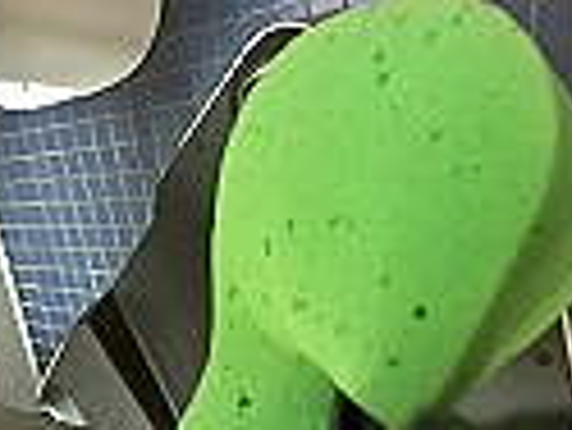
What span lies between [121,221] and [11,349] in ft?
1.88

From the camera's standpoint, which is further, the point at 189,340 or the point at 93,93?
the point at 93,93

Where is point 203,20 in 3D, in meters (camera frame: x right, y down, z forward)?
(-0.123, -0.292, 0.608)

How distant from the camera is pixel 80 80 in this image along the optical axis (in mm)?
676

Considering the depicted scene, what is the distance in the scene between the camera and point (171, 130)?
2.263 feet

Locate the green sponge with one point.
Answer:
[391,171]

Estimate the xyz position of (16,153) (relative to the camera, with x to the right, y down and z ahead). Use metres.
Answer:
(-0.598, -0.137, 0.913)

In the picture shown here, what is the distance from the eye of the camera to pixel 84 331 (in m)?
0.48

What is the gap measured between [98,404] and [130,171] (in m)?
0.42

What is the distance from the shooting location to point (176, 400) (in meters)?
0.44

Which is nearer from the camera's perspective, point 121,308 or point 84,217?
point 121,308

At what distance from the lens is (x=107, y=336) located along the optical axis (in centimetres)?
47.7

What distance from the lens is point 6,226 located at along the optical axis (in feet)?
3.28

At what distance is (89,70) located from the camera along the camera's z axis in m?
0.66

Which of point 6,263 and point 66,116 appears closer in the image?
point 66,116

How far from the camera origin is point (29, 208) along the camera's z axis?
940mm

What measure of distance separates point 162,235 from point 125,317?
5.70 inches

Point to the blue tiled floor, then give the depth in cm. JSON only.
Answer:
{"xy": [70, 171], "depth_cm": 84.0}

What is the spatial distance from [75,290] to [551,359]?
0.96 meters
